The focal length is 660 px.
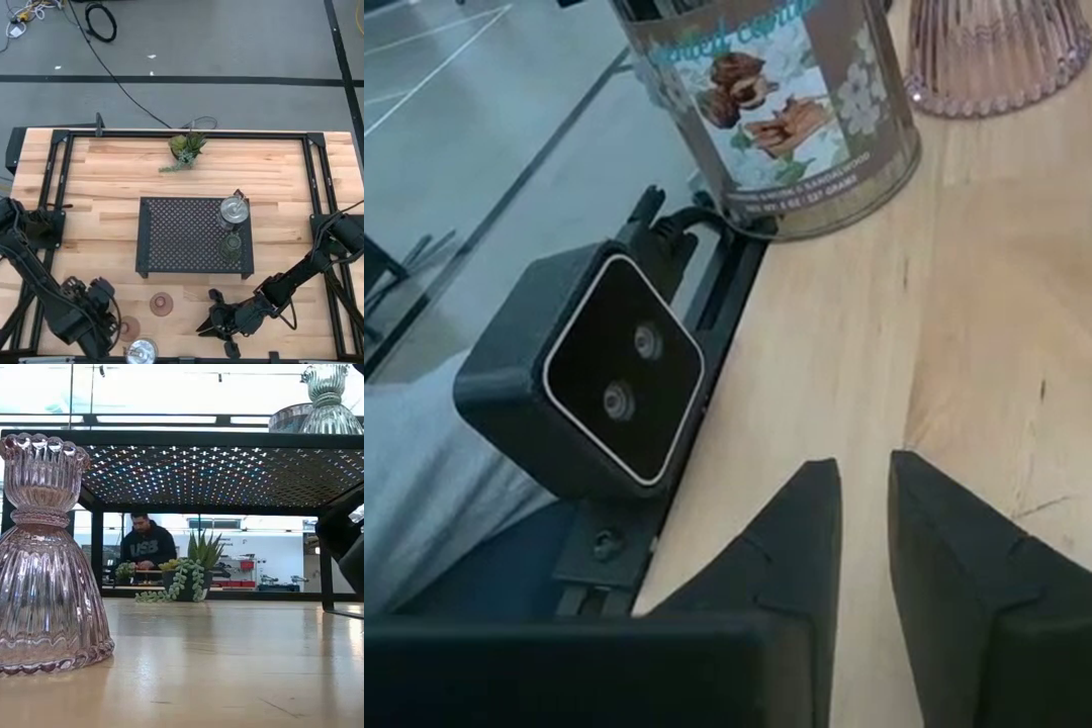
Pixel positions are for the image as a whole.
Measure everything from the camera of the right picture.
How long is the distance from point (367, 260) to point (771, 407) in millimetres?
2450

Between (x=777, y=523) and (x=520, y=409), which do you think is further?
(x=520, y=409)

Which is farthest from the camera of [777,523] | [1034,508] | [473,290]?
[473,290]

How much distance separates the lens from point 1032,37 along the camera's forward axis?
0.210 metres

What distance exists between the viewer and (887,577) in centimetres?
13.3

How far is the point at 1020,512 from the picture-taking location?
0.424ft

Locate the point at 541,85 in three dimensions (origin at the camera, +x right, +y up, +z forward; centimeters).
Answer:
(-82.1, 123.8, 302.3)

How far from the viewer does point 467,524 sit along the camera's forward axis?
602mm

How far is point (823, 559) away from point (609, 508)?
0.365 feet

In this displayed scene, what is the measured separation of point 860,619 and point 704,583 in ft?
0.256

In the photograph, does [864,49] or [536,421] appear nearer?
[536,421]

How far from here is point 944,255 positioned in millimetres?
188

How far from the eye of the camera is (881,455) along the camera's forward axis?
0.501ft

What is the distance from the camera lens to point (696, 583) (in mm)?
64

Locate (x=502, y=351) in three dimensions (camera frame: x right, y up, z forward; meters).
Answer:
(-0.046, 0.003, 0.142)

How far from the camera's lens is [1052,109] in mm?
211

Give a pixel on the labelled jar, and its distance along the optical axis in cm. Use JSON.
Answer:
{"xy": [773, 102], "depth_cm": 18.8}

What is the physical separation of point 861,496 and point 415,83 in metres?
4.298
